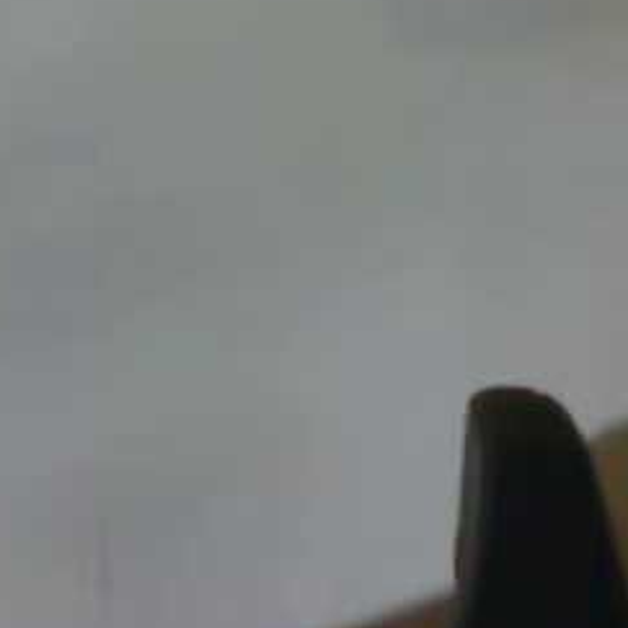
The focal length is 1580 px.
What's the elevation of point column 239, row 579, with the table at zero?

Its height is 0.0 centimeters.

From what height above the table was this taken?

It's 43.2 centimeters up.

